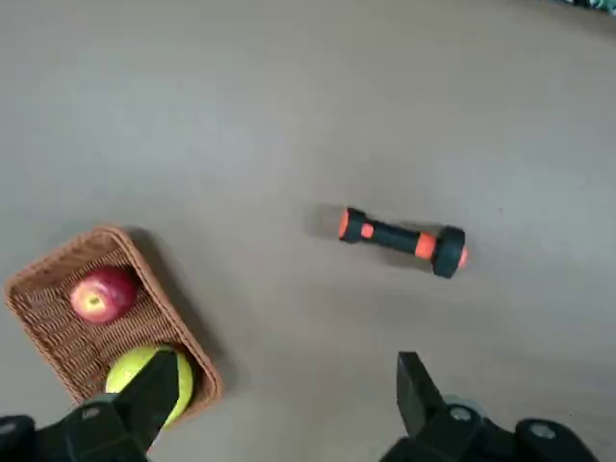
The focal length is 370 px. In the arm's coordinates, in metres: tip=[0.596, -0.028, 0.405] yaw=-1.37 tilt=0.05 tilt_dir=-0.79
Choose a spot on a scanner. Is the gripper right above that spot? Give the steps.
Scanner: at (397, 239)
Going straight down, the gripper lands at: (297, 243)
Error right in the picture ~ 0.135 m
Error up in the picture ~ 0.011 m
Picture right, in the arm's axes = (cos(yaw), sin(yaw)) = (cos(-1.37), sin(-1.37)) = (0.199, -0.980)
Picture up, in the arm's axes = (-sin(yaw), cos(yaw)) = (0.980, 0.199)
Move = error right * picture right + error up * picture up = 0.135 * (0.199, -0.980) + 0.011 * (0.980, 0.199) = (0.038, -0.130) m
Goal = tip + move = (0.596, -0.028) + (0.038, -0.130) = (0.634, -0.158) m
Distance to move = sqrt(0.038**2 + (-0.130)**2) = 0.135 m
Lined up (within 0.02 m)? 0.135 >= 0.02, so no
